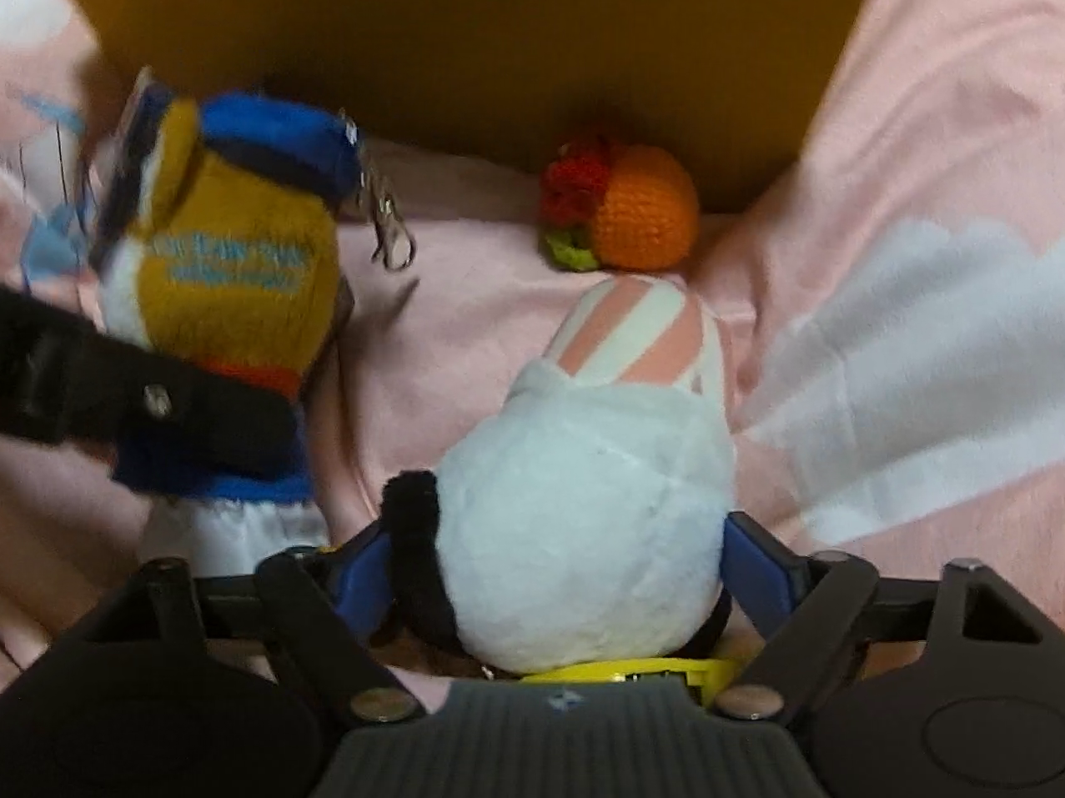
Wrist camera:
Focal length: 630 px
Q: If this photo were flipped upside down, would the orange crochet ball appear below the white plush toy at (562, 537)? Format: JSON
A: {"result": "yes"}
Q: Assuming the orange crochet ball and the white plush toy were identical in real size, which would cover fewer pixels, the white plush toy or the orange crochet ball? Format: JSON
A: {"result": "the orange crochet ball"}
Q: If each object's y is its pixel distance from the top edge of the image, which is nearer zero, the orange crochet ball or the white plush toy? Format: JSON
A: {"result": "the orange crochet ball"}
